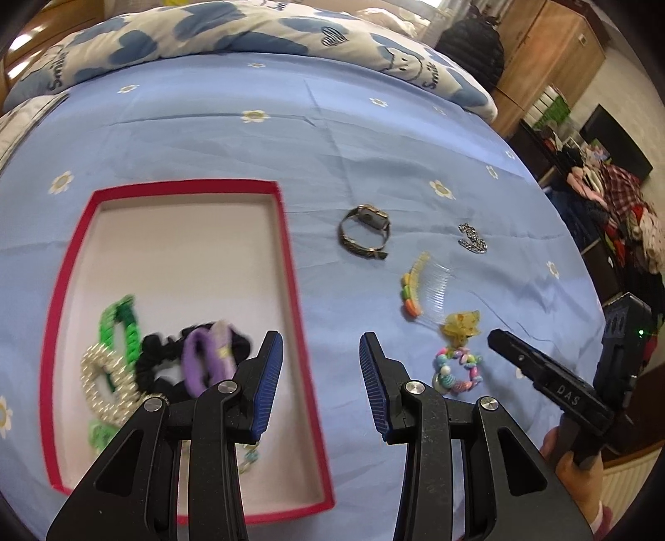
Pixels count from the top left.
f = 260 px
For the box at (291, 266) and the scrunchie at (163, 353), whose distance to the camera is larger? the box
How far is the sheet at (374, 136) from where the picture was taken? 39.9 cm
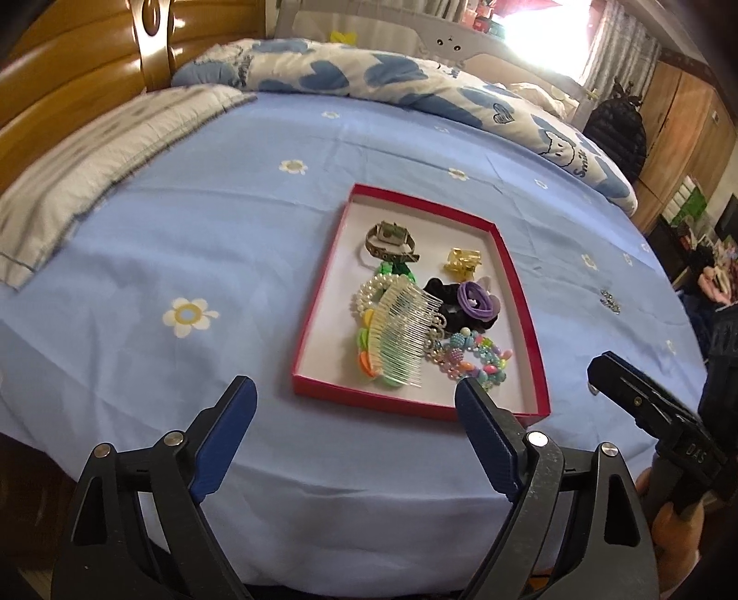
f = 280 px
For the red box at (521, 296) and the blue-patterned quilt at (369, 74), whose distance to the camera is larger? the blue-patterned quilt
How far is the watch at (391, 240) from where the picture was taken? 31.9 cm
